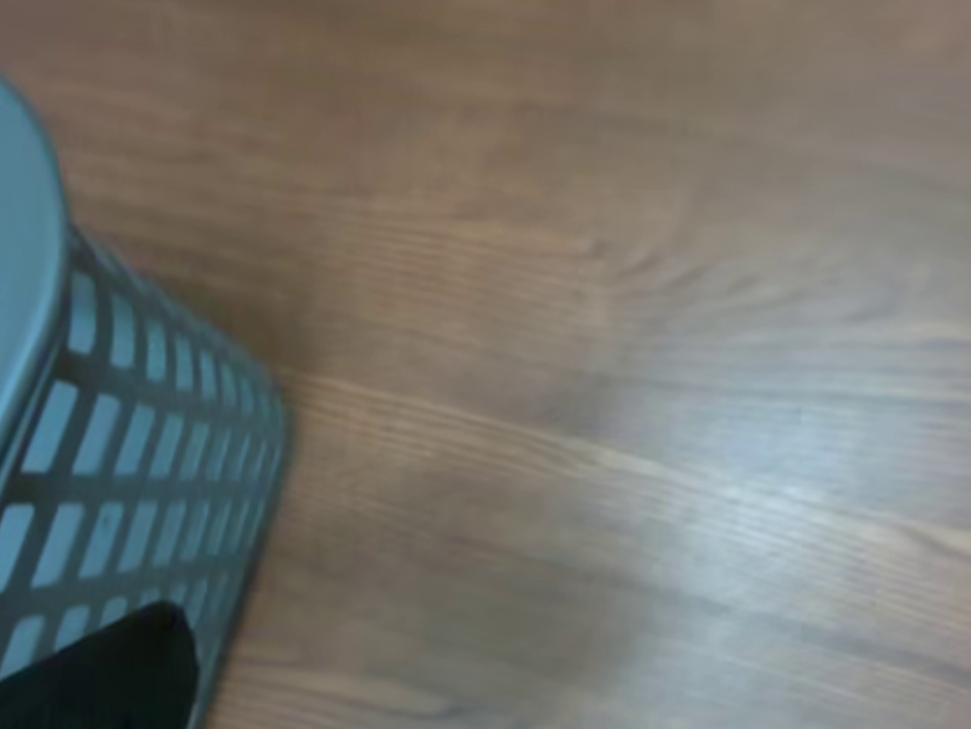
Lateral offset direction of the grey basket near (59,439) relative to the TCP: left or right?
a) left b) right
a) left

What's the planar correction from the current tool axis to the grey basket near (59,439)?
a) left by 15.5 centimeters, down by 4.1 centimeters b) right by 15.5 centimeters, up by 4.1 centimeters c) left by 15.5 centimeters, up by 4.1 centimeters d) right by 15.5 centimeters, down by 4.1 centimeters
a) left by 15.5 centimeters, down by 4.1 centimeters

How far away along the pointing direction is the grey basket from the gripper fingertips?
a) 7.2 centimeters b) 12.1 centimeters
b) 12.1 centimeters

